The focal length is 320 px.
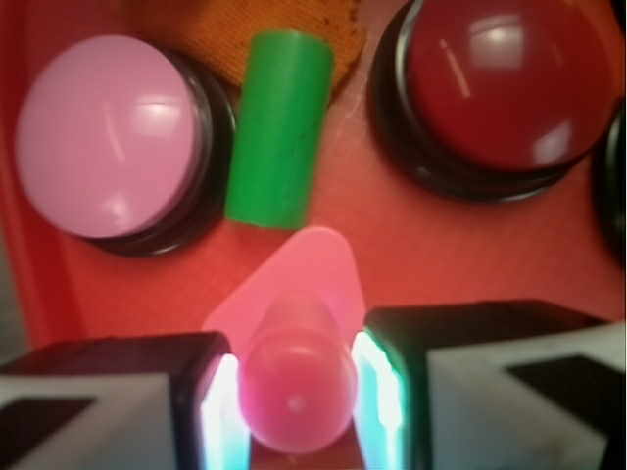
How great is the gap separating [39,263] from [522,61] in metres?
0.21

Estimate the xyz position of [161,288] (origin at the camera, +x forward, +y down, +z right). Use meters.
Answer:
(0.146, 0.022, -0.062)

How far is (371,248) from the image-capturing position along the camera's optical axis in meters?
0.14

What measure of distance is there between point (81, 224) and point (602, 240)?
21.3 centimetres

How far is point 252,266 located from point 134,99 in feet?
0.26

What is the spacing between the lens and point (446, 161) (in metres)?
0.11

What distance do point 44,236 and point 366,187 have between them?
0.492 feet

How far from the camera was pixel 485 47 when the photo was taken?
0.324 ft

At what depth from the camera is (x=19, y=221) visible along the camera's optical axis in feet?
0.45

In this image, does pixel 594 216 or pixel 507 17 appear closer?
pixel 507 17

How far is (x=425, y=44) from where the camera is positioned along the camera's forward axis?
10.3 centimetres

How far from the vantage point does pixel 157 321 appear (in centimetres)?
14.6

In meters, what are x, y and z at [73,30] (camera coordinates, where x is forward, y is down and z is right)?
(0.147, -0.104, -0.111)

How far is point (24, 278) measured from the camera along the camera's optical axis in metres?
0.14

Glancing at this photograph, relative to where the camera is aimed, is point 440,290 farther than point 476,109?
Yes

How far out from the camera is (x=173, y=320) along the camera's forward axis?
0.15 metres

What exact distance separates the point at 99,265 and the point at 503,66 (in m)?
0.18

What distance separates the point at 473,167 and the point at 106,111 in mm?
130

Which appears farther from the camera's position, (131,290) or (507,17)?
(131,290)

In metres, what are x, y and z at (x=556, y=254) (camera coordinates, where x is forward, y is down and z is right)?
(0.133, 0.006, 0.113)

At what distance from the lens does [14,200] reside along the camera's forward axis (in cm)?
13.8
